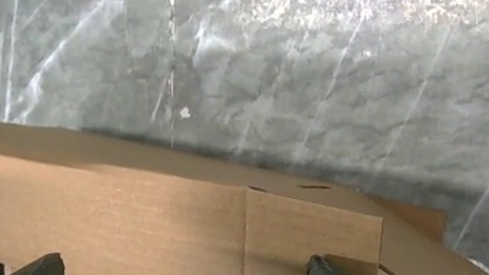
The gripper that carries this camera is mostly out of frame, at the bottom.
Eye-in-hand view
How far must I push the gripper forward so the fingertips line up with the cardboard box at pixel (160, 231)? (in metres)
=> The cardboard box at pixel (160, 231) is 0.024 m ahead.
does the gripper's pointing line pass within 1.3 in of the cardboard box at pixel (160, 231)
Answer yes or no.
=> Yes.
